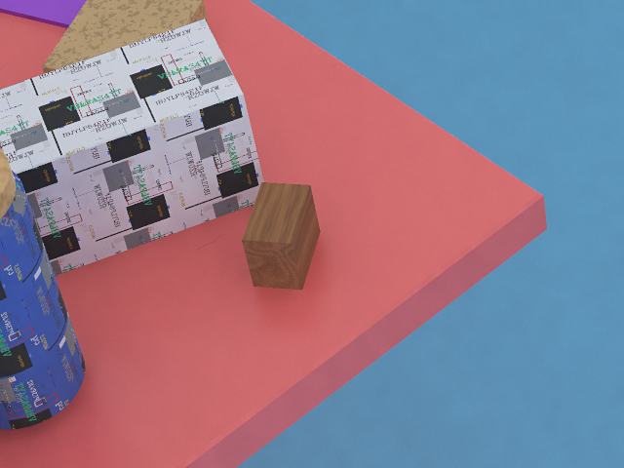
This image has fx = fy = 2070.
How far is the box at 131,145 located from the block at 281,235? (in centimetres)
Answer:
9.2
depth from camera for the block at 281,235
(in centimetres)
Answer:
106.6
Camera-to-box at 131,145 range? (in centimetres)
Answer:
107.7
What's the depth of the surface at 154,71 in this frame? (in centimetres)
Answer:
110.2
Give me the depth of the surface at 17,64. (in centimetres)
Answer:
124.9
